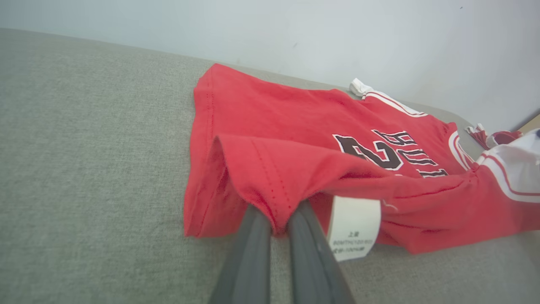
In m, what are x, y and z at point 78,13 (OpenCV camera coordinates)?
(-0.354, -0.269, 0.347)

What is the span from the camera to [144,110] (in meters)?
0.180

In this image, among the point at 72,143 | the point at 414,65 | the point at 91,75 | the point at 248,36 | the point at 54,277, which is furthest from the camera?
the point at 414,65

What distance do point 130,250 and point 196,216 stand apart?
3.9 centimetres

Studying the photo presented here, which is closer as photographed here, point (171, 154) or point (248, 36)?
point (171, 154)

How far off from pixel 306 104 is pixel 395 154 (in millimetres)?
127

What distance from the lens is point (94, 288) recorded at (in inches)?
3.84

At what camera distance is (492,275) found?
0.616ft

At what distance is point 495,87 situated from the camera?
0.710 meters

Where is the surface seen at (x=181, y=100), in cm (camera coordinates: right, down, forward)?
(-9.0, -6.1, 20.3)

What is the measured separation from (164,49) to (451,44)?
75.5 centimetres

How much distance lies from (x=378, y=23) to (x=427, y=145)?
1.148 feet

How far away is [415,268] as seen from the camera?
0.538ft

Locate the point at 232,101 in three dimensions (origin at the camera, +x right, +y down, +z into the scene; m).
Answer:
(-0.040, -0.062, 0.212)

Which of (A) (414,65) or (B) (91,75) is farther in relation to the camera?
(A) (414,65)

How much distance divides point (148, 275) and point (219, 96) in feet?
0.543

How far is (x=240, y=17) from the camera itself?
412 mm

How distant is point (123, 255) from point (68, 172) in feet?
0.227

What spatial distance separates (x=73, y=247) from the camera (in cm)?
10.4

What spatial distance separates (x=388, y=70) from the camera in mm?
575

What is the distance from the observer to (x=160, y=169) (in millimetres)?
147

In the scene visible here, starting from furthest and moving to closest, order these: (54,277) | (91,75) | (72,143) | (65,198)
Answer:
(91,75)
(72,143)
(65,198)
(54,277)
